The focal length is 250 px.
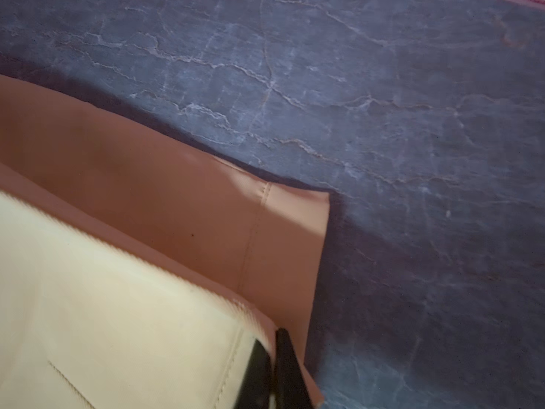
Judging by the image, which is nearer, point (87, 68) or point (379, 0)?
point (379, 0)

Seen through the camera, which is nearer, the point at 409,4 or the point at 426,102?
the point at 426,102

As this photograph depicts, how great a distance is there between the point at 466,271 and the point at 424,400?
66 millimetres

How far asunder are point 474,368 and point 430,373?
21 millimetres

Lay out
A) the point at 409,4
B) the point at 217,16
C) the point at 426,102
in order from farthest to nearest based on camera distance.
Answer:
the point at 217,16 > the point at 409,4 > the point at 426,102

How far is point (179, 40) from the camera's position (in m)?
0.209

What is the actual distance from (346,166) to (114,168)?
0.517 ft

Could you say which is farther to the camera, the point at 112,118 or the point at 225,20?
the point at 225,20

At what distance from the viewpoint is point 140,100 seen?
19.8 centimetres

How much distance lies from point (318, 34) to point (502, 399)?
9.16 inches

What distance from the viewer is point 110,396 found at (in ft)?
0.392

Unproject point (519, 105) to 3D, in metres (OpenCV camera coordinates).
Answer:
(0.153, -0.057, 0.158)

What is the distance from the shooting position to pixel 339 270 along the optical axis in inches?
5.82

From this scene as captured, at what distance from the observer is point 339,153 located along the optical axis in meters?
0.165

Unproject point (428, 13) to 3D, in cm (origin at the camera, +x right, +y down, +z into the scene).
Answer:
(11.3, -12.9, 18.3)

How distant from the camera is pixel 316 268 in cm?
14.8

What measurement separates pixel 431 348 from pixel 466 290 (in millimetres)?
35

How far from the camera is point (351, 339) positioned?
0.138m

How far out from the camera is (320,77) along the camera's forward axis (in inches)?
7.16

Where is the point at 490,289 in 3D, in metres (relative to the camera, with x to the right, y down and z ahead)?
(0.116, 0.042, 0.136)

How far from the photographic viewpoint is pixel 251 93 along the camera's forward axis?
186 millimetres

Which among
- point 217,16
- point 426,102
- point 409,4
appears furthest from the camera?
point 217,16

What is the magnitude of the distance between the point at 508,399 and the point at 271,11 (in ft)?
0.897
